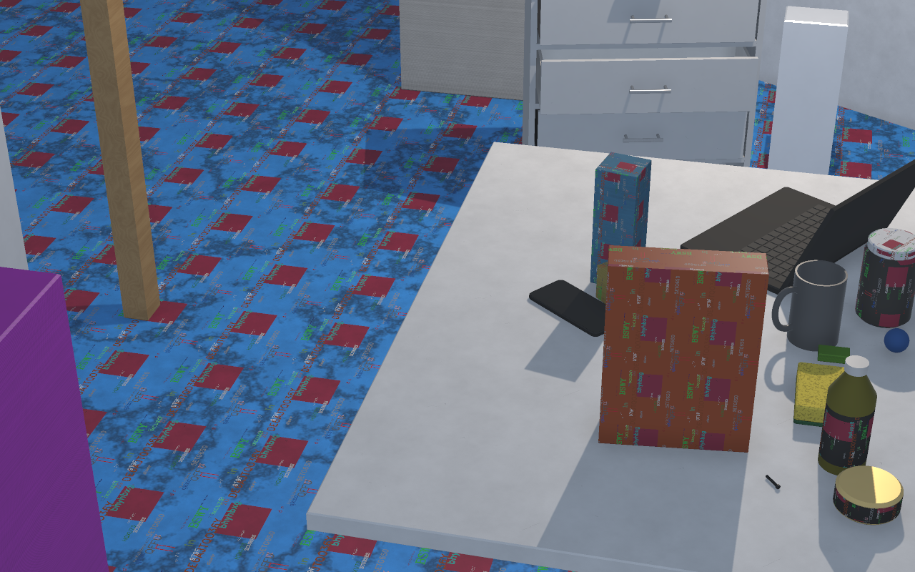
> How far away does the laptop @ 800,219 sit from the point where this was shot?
Estimated at 2.59 meters.
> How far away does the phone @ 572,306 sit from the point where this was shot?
Estimated at 2.36 meters.
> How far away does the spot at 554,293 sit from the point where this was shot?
Estimated at 2.39 meters.
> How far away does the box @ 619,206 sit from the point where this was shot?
Estimated at 2.35 meters.
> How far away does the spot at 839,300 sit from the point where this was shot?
Estimated at 2.23 meters.
